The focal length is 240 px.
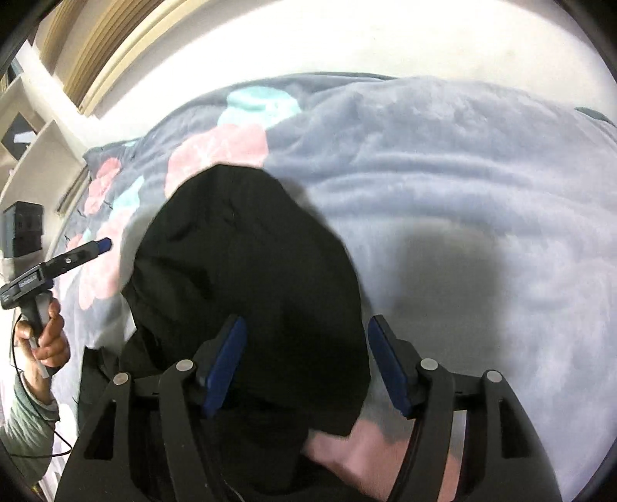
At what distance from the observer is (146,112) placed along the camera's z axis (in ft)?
1.409

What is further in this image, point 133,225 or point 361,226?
point 133,225

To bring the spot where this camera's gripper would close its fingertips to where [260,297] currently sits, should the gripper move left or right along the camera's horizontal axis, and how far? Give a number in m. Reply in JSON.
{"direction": "left", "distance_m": 0.036}

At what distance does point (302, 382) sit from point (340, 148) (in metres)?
0.227

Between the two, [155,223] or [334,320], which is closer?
[334,320]

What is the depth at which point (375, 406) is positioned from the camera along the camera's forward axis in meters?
0.145

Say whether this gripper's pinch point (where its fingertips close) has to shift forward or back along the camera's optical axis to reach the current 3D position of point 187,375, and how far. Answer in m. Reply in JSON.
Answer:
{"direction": "back", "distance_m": 0.058}

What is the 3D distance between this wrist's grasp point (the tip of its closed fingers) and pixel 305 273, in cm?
5.9

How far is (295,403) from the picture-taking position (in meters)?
0.155

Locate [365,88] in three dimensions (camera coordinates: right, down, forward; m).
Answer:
(0.082, -0.227, 0.254)

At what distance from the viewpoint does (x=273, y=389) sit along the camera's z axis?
0.160 metres

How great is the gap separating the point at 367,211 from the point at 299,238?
67 mm

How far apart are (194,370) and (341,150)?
23.9cm

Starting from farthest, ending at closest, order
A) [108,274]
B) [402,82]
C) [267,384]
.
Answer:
[108,274], [402,82], [267,384]

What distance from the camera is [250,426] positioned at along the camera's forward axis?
0.155 meters

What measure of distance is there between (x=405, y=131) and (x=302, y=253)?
6.60 inches

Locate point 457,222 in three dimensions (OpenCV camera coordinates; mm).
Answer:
(129, -30, 169)

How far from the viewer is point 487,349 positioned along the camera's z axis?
0.416 ft

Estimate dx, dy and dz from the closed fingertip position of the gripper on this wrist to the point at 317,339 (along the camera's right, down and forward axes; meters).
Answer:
(0.009, 0.024, 0.039)

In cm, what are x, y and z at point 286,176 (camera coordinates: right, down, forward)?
(-2.0, -9.1, 25.8)

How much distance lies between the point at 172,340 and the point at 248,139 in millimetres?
280

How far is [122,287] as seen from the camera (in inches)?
12.37

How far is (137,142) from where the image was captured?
1.757ft

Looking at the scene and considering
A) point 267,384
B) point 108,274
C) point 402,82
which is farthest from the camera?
point 108,274

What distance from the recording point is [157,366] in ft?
0.654

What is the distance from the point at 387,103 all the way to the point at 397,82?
0.178ft

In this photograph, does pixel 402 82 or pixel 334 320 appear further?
pixel 402 82
